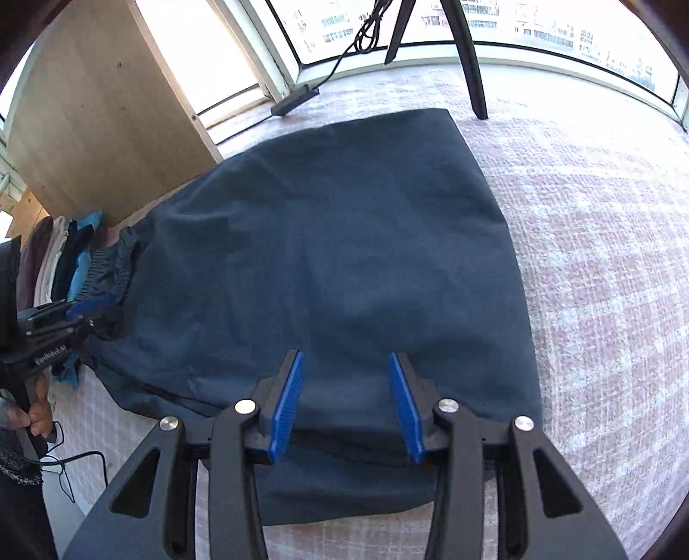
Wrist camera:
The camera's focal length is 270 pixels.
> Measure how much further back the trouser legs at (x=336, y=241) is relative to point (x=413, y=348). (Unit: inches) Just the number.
1.5
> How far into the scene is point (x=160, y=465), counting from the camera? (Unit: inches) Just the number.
1.8
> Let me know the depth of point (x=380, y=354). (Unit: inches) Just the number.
5.2
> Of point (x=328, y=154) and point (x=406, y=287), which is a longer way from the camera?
point (x=328, y=154)
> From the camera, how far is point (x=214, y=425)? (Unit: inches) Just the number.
2.6
